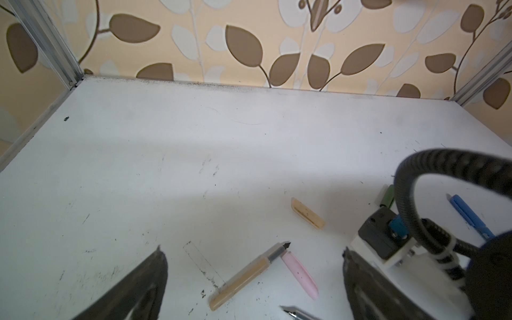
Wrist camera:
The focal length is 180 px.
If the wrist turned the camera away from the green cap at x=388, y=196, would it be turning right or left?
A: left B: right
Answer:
A
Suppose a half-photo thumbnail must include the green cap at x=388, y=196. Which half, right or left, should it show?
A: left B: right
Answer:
B
